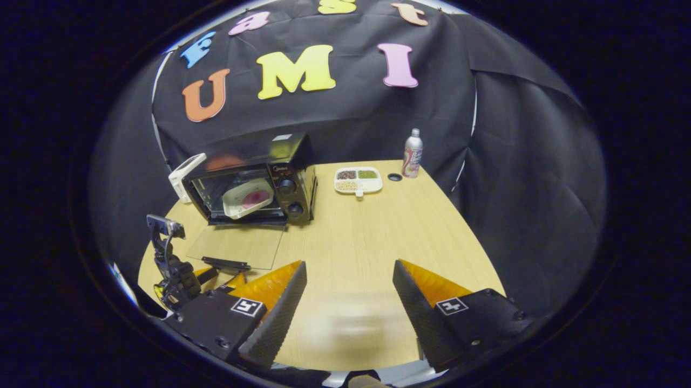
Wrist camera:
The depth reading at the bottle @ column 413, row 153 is 561 mm.
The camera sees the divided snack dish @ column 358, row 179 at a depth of 587 mm.
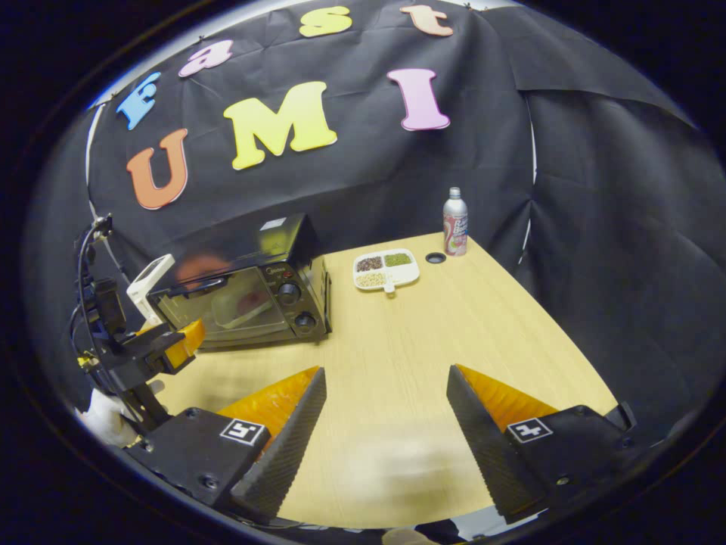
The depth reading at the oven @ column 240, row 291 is 364 mm.
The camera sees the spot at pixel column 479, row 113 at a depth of 601 mm.
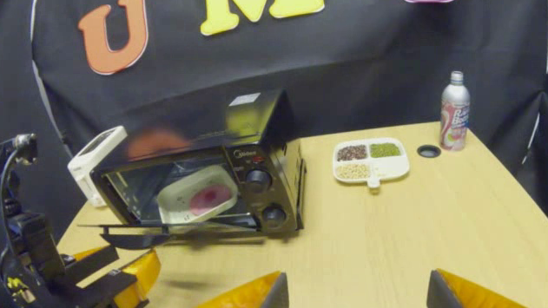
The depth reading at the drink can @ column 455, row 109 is 490 mm.
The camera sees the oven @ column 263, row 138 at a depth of 361 mm.
